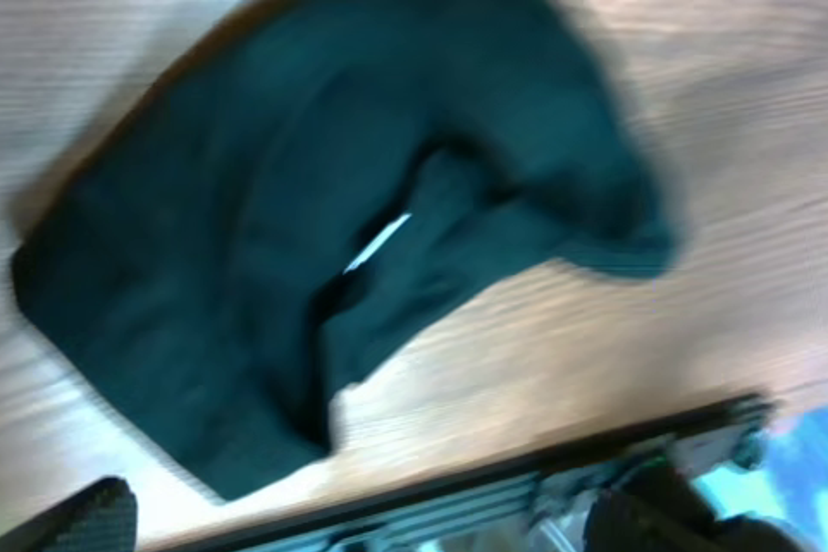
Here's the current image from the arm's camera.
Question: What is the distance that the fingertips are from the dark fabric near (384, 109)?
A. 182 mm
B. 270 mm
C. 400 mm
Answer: A. 182 mm

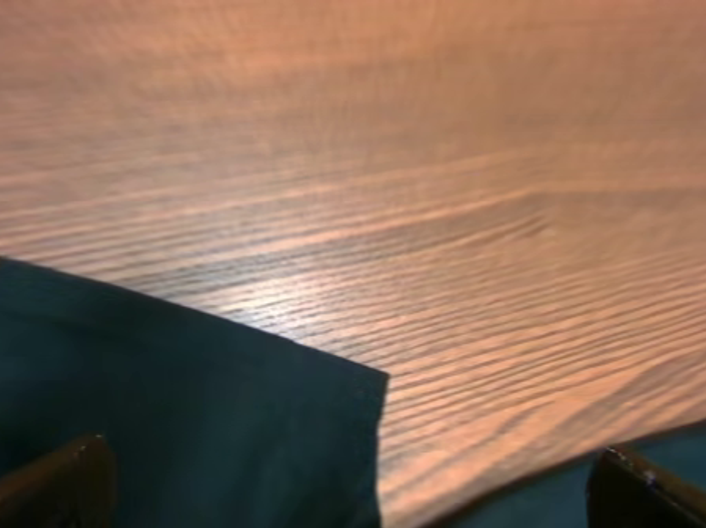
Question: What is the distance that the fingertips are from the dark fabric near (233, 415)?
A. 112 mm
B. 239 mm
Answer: A. 112 mm

